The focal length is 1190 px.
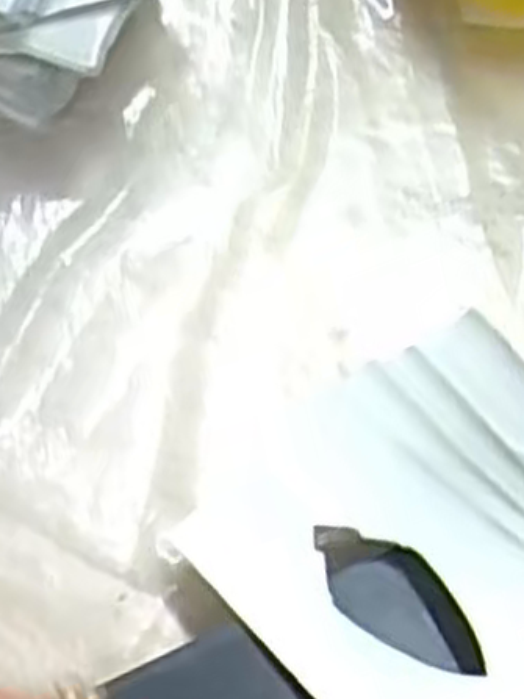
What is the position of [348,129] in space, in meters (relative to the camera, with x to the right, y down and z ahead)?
(0.033, -0.087, 0.474)

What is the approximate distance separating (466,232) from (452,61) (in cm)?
9.1

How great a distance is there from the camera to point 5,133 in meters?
0.47

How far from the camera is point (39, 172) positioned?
0.46m

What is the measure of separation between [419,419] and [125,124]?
18.4 cm

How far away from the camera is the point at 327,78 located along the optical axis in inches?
19.04

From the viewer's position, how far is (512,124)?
48.1 cm

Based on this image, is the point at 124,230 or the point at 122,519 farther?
the point at 124,230

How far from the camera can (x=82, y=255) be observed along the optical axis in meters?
0.43

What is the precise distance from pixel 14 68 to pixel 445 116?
0.17m

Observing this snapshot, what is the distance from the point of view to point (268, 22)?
504 mm

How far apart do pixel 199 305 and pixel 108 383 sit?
4.6cm

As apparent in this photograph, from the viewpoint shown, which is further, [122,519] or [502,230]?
[502,230]

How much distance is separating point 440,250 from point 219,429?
0.370 ft

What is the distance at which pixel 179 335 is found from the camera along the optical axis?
16.66 inches

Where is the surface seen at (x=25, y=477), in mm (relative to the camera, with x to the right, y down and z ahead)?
(-79, 43, 389)

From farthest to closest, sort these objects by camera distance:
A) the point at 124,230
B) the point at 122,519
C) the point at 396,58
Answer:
the point at 396,58, the point at 124,230, the point at 122,519

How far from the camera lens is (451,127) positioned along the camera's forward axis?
0.48m

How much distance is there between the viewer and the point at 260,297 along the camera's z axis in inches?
17.03

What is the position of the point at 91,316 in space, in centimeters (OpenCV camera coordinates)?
(-6.1, -1.2, 42.2)

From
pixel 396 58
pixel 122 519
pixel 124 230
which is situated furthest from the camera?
pixel 396 58

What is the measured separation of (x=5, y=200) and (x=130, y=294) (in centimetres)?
6.5
